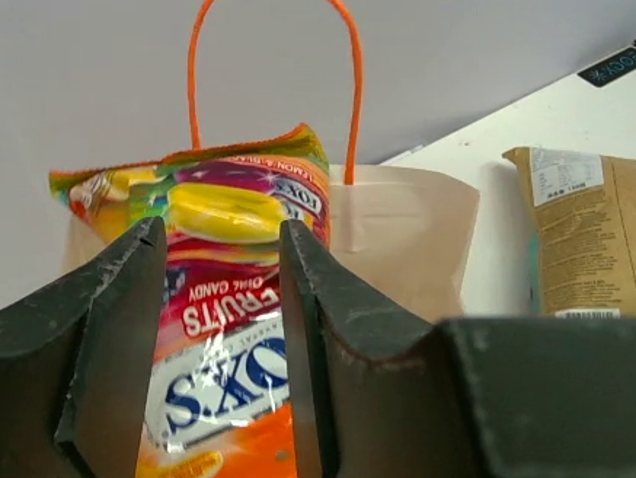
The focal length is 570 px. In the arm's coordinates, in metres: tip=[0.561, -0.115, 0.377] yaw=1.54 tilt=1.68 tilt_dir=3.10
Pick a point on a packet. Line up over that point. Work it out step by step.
Packet: at (217, 435)
Going straight down, the gripper lands at: (241, 391)
Gap right in the image: about -0.009 m
Gap up in the image: about -0.014 m
Image right, in the arm's axes = (cos(yaw), sin(yaw)) = (cos(1.54), sin(1.54)) = (0.031, 1.000)
Image up, in the arm's axes = (-sin(yaw), cos(yaw)) = (-1.000, 0.031)
Move = gap right * image right + gap up * image up = -0.009 * (0.031, 1.000) + (-0.014) * (-1.000, 0.031) = (0.014, -0.009) m
Target = tip + move = (0.561, -0.115) + (0.014, -0.009) = (0.575, -0.124) m
Distance to move = sqrt(0.014^2 + (-0.009)^2) = 0.017 m
Lined up to begin with (within 0.02 m)? 0.017 < 0.02, so yes
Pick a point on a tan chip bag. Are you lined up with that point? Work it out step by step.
Tan chip bag: at (625, 228)
Going straight down, the gripper lands at: (241, 391)
Gap right in the image: about 0.290 m
Gap up in the image: about 0.188 m
Image right, in the arm's axes = (cos(yaw), sin(yaw)) = (cos(1.54), sin(1.54)) = (0.031, 1.000)
Image up, in the arm's axes = (-sin(yaw), cos(yaw)) = (-1.000, 0.031)
Move = gap right * image right + gap up * image up = 0.290 * (0.031, 1.000) + 0.188 * (-1.000, 0.031) = (-0.179, 0.296) m
Target = tip + move = (0.561, -0.115) + (-0.179, 0.296) = (0.382, 0.181) m
Distance to move = sqrt((-0.179)^2 + 0.296^2) = 0.346 m
Lined up (within 0.02 m)? 0.346 >= 0.02, so no
